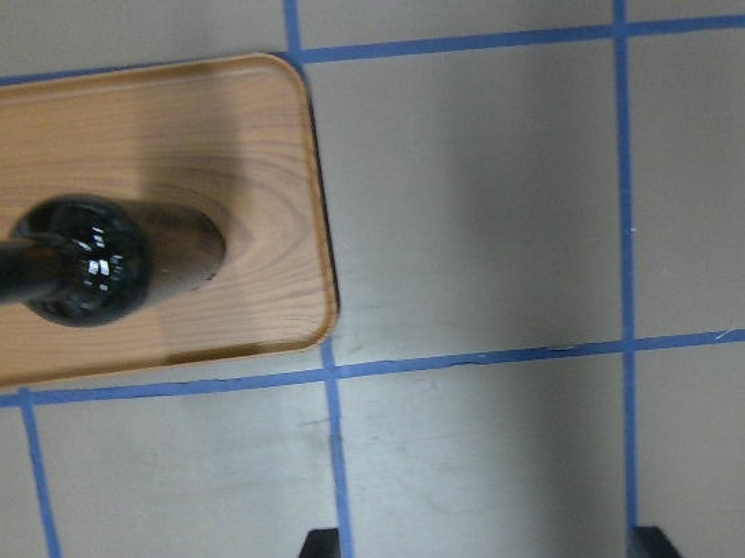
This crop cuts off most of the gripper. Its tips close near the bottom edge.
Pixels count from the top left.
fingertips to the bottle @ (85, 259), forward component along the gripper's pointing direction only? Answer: 0.16 metres.
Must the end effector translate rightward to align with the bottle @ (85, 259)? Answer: No.
